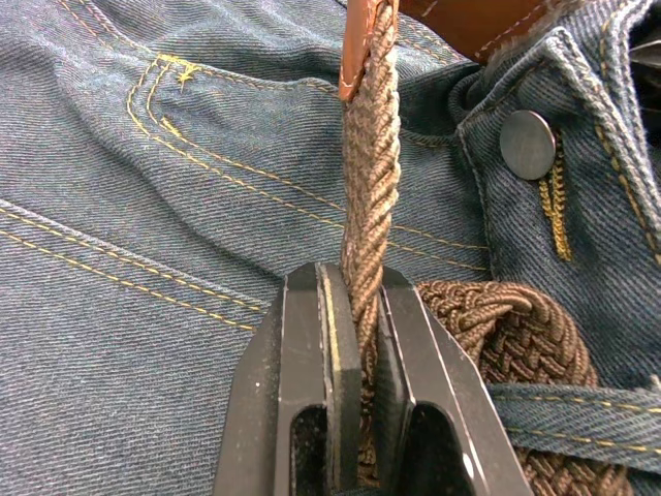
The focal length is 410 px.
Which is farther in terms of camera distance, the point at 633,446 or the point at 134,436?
the point at 134,436

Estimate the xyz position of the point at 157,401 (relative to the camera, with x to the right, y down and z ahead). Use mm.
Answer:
(-37, 34, 88)

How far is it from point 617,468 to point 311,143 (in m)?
0.10

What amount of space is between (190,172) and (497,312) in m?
0.08

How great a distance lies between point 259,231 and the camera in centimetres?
10.5

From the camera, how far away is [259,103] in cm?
12.2

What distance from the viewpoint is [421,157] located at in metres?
0.12

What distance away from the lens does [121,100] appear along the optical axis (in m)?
0.12

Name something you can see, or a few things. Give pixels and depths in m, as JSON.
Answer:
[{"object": "braided belt", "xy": [370, 175], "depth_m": 0.071}]

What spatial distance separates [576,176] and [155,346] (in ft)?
0.33

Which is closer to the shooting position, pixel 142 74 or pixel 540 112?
pixel 540 112

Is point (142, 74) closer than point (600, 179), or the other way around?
point (600, 179)

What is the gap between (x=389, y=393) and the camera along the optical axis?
6.2 centimetres

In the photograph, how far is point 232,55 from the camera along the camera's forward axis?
129 millimetres

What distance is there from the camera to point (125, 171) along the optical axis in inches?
4.44

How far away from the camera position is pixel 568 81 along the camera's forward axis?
3.15 inches

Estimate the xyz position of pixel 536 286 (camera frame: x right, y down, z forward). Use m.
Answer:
(0.047, 0.009, 0.091)

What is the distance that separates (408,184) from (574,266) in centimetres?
4.7
